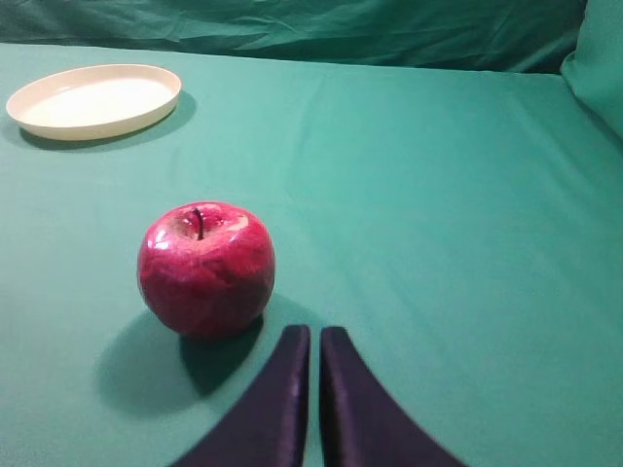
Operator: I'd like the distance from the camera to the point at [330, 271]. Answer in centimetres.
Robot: about 34.1 centimetres
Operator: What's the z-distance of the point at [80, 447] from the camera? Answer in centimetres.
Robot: about 24.3 centimetres
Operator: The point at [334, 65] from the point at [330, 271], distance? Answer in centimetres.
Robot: about 41.8 centimetres
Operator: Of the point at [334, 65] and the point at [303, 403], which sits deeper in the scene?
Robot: the point at [334, 65]
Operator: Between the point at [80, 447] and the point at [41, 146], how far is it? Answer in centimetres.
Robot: about 35.4 centimetres
